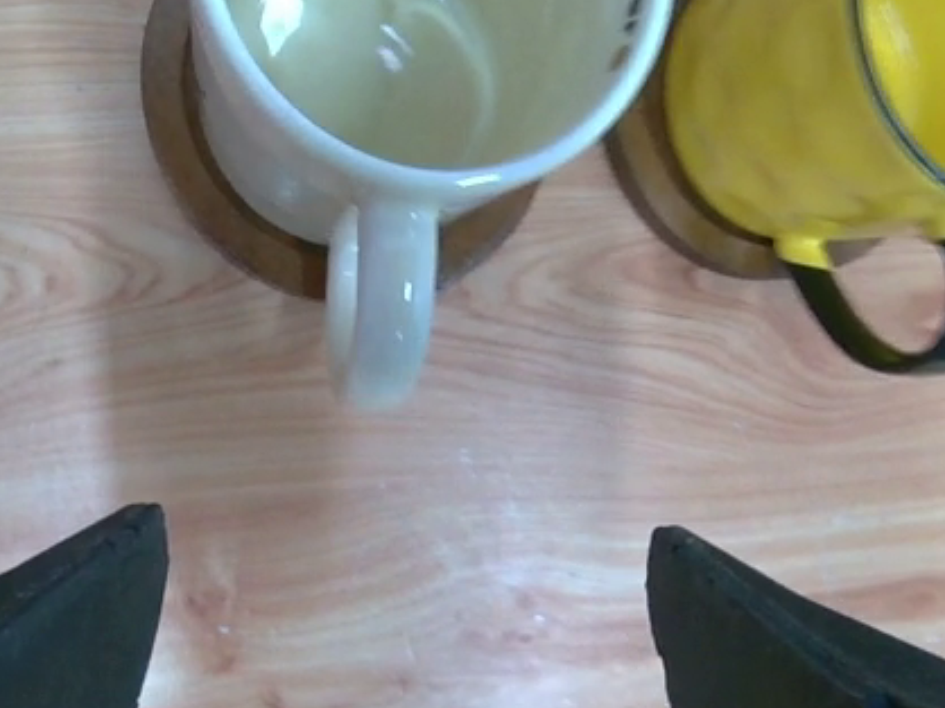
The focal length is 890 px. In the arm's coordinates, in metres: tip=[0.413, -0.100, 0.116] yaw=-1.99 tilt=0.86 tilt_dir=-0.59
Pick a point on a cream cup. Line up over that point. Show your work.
Cream cup: pixel (417, 10)
Where the gripper would land: (335, 479)
Gap right in the picture ≈ 0.016 m
Gap up in the picture ≈ 0.126 m
Picture right, in the arm's axes = (cos(yaw), sin(yaw)) = (cos(-1.99), sin(-1.99)) = (-0.407, -0.913)
Picture up, in the arm's axes = (-sin(yaw), cos(yaw)) = (0.913, -0.407)
Move = gap right * picture right + gap up * picture up = 0.016 * (-0.407, -0.913) + 0.126 * (0.913, -0.407) = (0.109, -0.066) m
Target = tip + move = (0.413, -0.100) + (0.109, -0.066) = (0.522, -0.166) m
Distance to move = sqrt(0.109^2 + (-0.066)^2) = 0.127 m
Lined up before the move (within 0.02 m)? 0.127 >= 0.02, so no
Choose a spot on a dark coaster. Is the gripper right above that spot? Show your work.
Dark coaster: pixel (186, 141)
Where the gripper would land: (335, 479)
Gap right in the picture ≈ -0.042 m
Gap up in the picture ≈ 0.087 m
Picture right, in the arm's axes = (cos(yaw), sin(yaw)) = (cos(-1.99), sin(-1.99)) = (-0.407, -0.913)
Picture up, in the arm's axes = (-sin(yaw), cos(yaw)) = (0.913, -0.407)
Move = gap right * picture right + gap up * picture up = -0.042 * (-0.407, -0.913) + 0.087 * (0.913, -0.407) = (0.097, 0.003) m
Target = tip + move = (0.413, -0.100) + (0.097, 0.003) = (0.510, -0.097) m
Distance to move = sqrt(0.097^2 + 0.003^2) = 0.097 m
Lined up (within 0.02 m)? 0.097 >= 0.02, so no
